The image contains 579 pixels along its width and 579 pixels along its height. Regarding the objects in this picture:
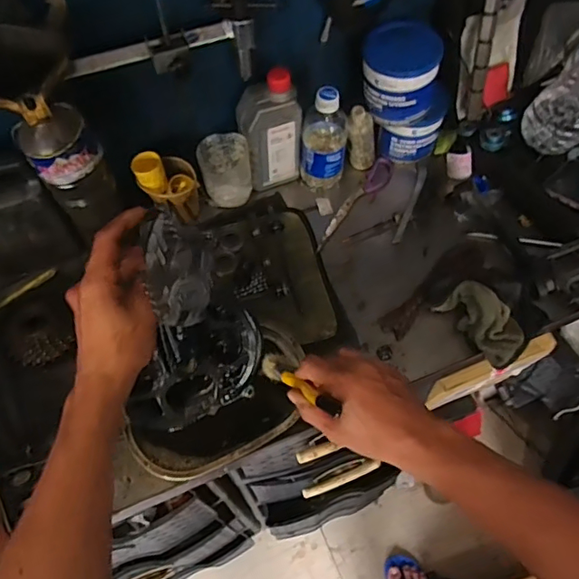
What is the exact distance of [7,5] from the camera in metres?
0.49

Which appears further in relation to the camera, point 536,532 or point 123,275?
point 123,275

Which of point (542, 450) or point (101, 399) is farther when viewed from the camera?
point (542, 450)

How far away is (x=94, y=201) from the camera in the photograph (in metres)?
0.65

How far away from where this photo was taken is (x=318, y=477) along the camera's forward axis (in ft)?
2.84

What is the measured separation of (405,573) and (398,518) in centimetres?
13.0

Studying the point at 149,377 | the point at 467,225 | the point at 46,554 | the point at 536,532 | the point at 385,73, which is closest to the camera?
the point at 46,554

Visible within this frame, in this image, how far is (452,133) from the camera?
80.9 cm

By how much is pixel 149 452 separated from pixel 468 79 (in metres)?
0.65

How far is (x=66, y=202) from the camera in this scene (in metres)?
0.64

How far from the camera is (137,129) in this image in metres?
0.70

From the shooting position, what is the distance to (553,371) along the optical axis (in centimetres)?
114.9

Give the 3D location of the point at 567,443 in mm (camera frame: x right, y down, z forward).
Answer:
(672, 372, 1266)

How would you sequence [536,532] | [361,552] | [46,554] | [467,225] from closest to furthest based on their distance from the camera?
[46,554] < [536,532] < [467,225] < [361,552]

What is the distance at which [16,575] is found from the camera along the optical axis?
0.32 m

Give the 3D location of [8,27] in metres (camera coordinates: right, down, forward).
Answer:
(-0.270, -0.251, 0.504)

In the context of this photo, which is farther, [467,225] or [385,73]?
[467,225]

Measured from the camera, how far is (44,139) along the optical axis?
0.56m

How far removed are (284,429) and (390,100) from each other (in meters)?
0.45

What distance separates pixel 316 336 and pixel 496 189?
37.0cm

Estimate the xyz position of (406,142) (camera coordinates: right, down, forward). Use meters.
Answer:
(0.174, -0.218, 0.781)

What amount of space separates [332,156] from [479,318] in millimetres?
305

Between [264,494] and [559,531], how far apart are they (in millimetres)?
666
